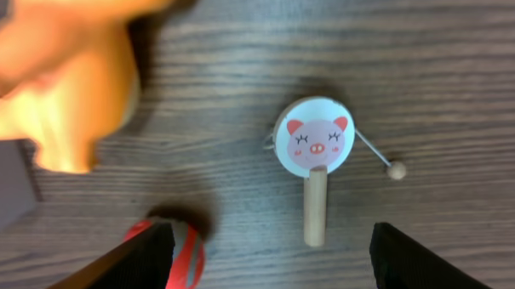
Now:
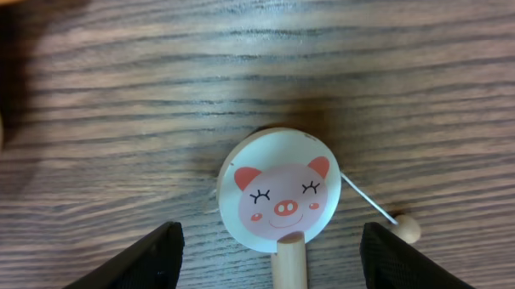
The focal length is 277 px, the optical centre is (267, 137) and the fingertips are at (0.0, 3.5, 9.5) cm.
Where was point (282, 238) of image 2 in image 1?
[313, 168]
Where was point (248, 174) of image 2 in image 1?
[295, 124]
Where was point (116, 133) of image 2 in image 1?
[205, 94]
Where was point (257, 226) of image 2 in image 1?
[298, 159]
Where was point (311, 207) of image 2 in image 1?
[333, 150]
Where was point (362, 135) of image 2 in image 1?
[371, 104]
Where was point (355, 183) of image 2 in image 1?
[364, 137]
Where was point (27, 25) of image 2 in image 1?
[153, 19]
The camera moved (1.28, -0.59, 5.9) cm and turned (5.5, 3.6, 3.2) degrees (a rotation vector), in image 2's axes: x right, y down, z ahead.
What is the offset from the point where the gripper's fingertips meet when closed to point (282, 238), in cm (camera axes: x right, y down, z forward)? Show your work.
Match in image 1: (313, 168)
Lens distortion: small
Corrected for the turn = (313, 168) rotated by (-5.5, -3.6, -3.2) degrees = (298, 193)
Shift in y = 193 - 238 = -45 px
Pixels from centre = 193 - 137 = 56 px
Depth = (focal length * move down - pixels from centre * move ahead) / shift = (277 * (-0.59) - 56 * 5.9) / (-45) = (-163.43 - 330.4) / (-45) = -493.83 / (-45) = 11.0 cm
Right of the camera = (x - centre x) * depth / focal length = (282 - 267) * 11.0 / 277 = 0.6 cm
Down from the camera = (y - centre y) * depth / focal length = (238 - 137) * 11.0 / 277 = 4.0 cm
From the fingertips = (right, down, depth) - fingertips = (0.6, 4.0, 11.0) - (0.0, 3.5, 9.5) = (0.6, 0.5, 1.5) cm
Is that point where the fingertips would close? maybe
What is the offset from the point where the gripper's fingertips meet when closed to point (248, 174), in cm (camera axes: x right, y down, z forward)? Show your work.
Match in image 1: (295, 124)
Lens distortion: small
Corrected for the turn = (295, 124) rotated by (-5.5, -3.6, -3.2) degrees = (277, 150)
Shift in x = 277 - 248 = 29 px
Pixels from centre = 277 - 267 = 10 px
Depth = (focal length * move right - pixels from centre * move ahead) / shift = (277 * 1.28 - 10 * 5.9) / 29 = (354.56 - 59) / 29 = 295.56 / 29 = 10.2 cm
Right of the camera = (x - centre x) * depth / focal length = (248 - 267) * 10.2 / 277 = -0.7 cm
Down from the camera = (y - centre y) * depth / focal length = (174 - 137) * 10.2 / 277 = 1.4 cm
From the fingertips = (right, down, depth) - fingertips = (-0.7, 1.4, 10.2) - (0.0, 3.5, 9.5) = (-0.7, -2.1, 0.7) cm
Is that point where the fingertips would close? no
